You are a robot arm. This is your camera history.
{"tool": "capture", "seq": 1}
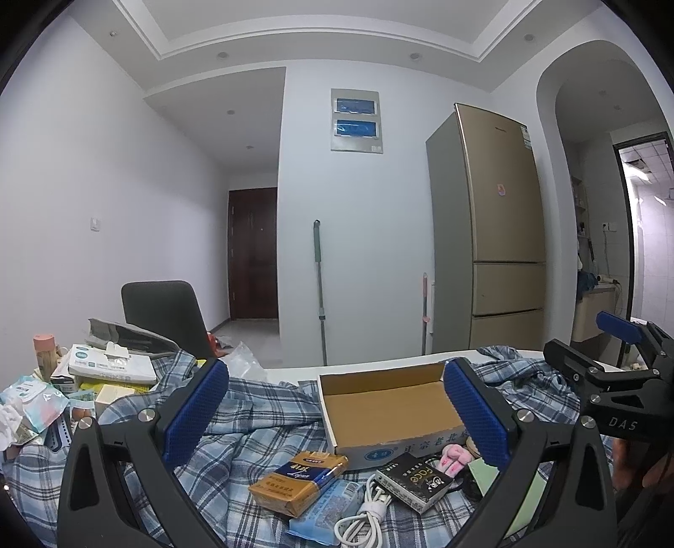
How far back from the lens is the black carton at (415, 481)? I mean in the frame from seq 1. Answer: roughly 17.9 cm
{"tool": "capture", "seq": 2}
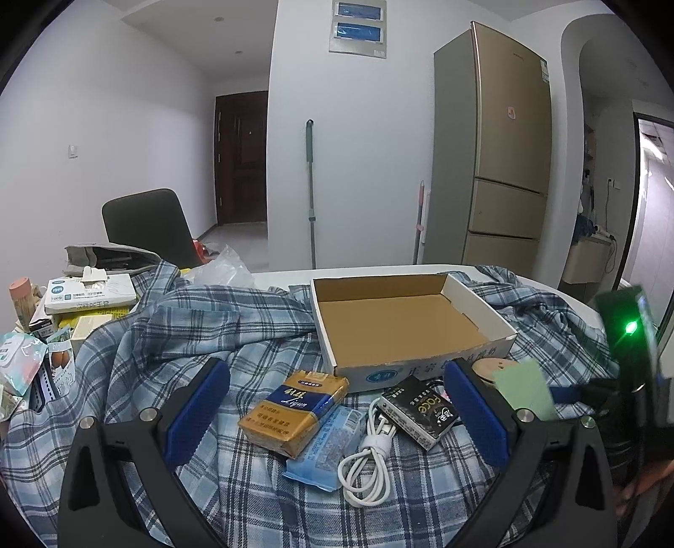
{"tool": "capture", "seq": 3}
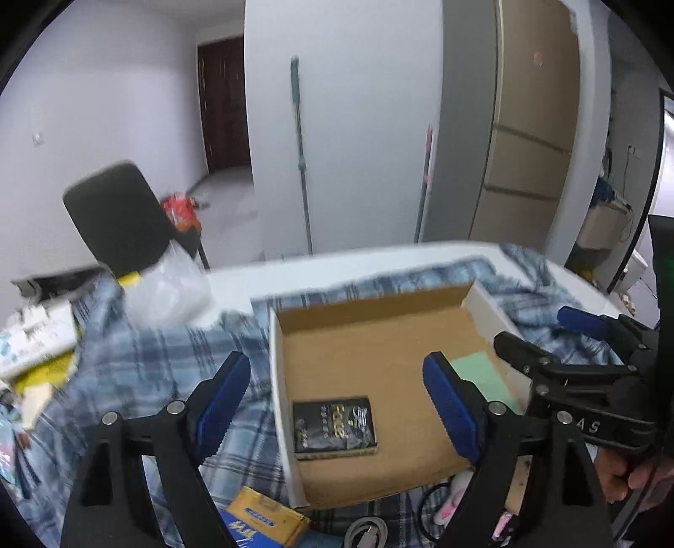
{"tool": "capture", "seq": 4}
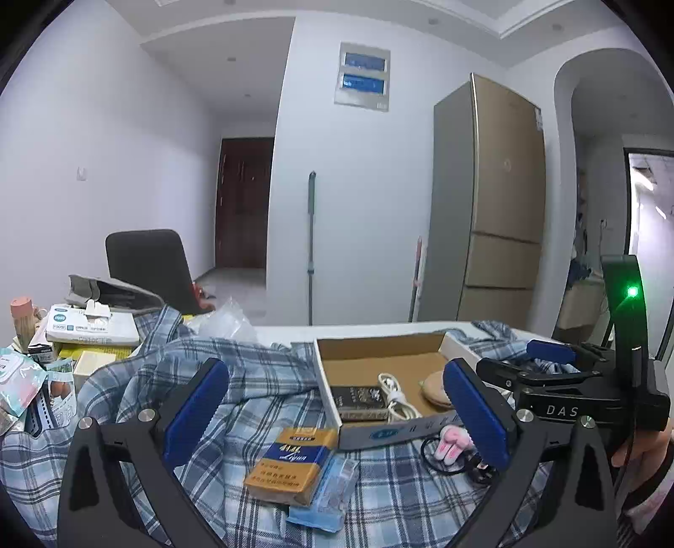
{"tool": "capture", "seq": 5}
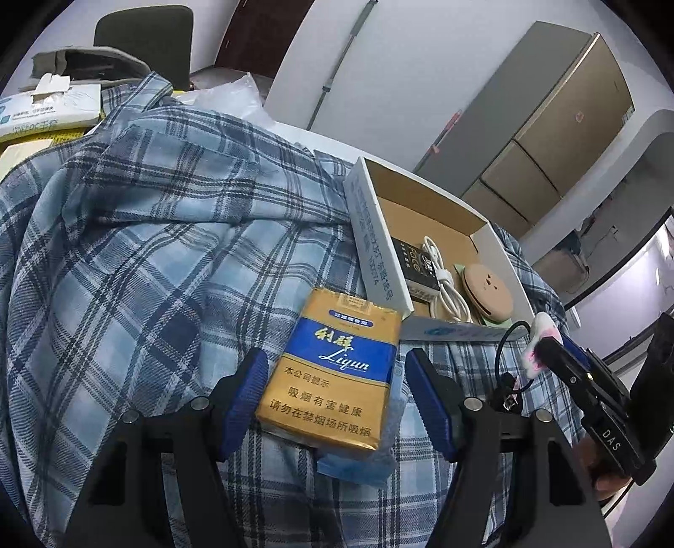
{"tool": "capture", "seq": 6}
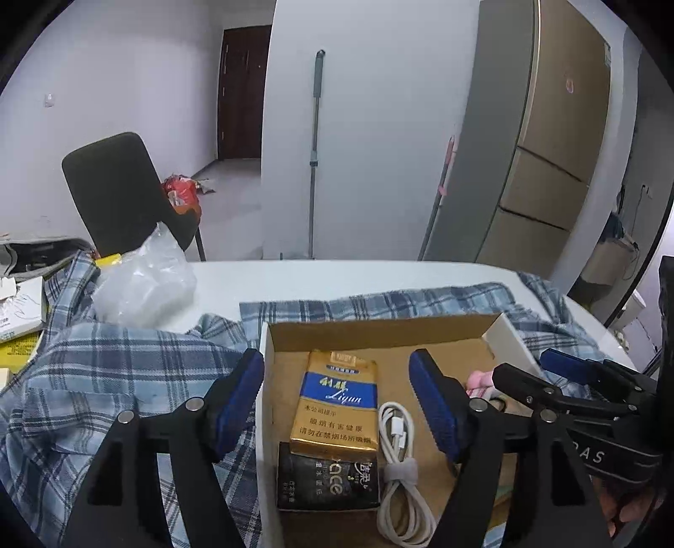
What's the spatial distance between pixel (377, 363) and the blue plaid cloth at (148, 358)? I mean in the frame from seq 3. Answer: roughly 22.6 cm
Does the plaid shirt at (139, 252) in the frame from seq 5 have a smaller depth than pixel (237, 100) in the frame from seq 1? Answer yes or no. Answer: yes
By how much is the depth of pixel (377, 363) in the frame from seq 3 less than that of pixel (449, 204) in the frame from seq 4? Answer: 98.8 cm
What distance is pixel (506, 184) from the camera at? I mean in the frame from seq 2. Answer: roughly 94.5 cm
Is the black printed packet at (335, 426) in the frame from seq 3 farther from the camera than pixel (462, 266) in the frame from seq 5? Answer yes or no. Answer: no
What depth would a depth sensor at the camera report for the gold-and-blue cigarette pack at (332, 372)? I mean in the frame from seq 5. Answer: roughly 11.4 cm
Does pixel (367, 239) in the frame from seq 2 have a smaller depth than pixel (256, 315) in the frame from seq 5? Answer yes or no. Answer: no
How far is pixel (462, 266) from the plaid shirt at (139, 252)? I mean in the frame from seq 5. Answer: roughly 32.9 cm
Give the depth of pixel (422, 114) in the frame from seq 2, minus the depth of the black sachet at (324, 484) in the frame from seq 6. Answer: 109.5 cm
